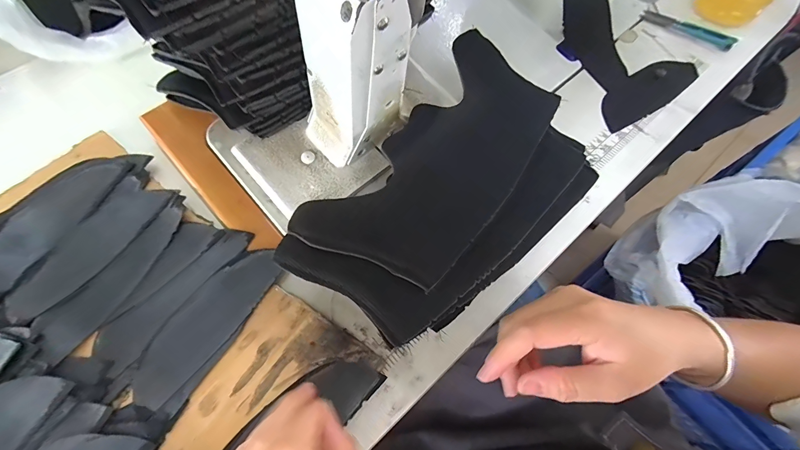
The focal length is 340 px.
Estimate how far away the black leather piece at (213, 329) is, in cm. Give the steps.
Endpoints: (267, 250), (140, 405)
Real size ≈ 15.4 cm
Apparent size = √((267 - 140)² + (405 - 250)²) = 200 px
Distance = focal length × real size / apparent size = 340 × 15.4 / 200 = 26.2 cm
